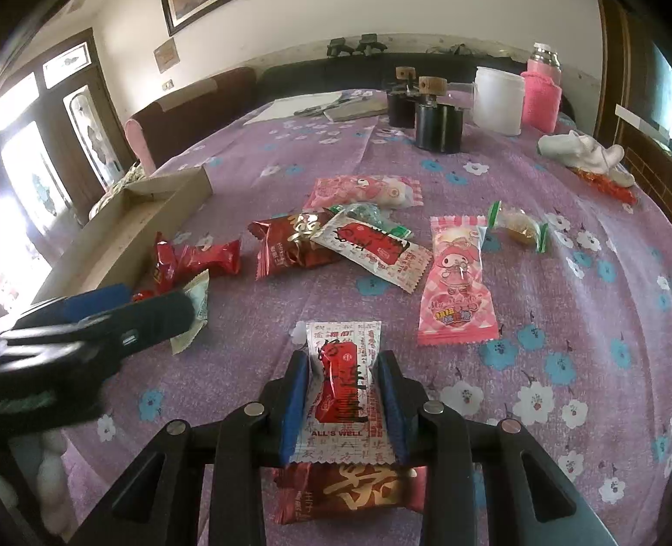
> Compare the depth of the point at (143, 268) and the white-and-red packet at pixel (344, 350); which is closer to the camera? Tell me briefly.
The white-and-red packet at pixel (344, 350), I think.
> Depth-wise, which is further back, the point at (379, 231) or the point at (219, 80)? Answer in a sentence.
The farther one is the point at (219, 80).
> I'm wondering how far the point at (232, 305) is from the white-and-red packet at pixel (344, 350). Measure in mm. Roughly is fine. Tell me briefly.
About 89 mm.
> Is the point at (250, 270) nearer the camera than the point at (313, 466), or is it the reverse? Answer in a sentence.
That would be the point at (313, 466).
